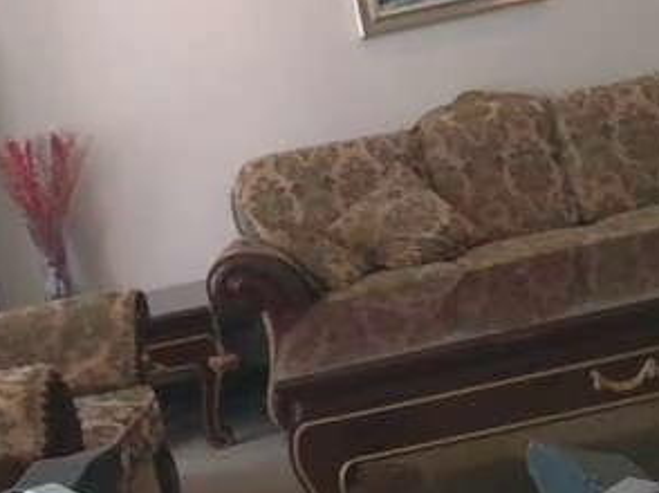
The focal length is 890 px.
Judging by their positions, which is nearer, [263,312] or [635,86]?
[263,312]

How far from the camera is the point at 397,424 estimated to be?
1.77 metres

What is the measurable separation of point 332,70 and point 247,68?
36.2 centimetres

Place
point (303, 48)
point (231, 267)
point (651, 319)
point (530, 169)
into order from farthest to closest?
point (303, 48)
point (530, 169)
point (231, 267)
point (651, 319)

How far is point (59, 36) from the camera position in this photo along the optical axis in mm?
3715

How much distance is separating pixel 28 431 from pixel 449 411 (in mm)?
813

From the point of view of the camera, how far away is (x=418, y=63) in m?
3.79

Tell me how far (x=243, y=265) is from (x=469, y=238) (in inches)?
36.86

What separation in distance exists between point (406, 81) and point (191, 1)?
97.3 centimetres

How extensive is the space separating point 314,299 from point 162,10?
5.070 feet

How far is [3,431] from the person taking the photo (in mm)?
1387

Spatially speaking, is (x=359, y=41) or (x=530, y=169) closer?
(x=530, y=169)

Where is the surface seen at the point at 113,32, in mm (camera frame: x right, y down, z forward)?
(-920, -909, 3724)

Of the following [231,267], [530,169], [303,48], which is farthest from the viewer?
[303,48]

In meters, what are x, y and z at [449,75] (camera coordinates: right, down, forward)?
(0.505, -0.727, 3.801)

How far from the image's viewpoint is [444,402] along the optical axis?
1.77 metres

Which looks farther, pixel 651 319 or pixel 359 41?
pixel 359 41

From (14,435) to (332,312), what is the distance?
3.674ft

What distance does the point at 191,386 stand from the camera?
368.7 cm

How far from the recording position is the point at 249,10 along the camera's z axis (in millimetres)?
3740

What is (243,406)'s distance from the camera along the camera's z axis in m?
3.54

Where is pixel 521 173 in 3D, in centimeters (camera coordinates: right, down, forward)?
(74.7, -28.4, 351.7)

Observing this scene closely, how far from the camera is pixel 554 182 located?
11.568 feet
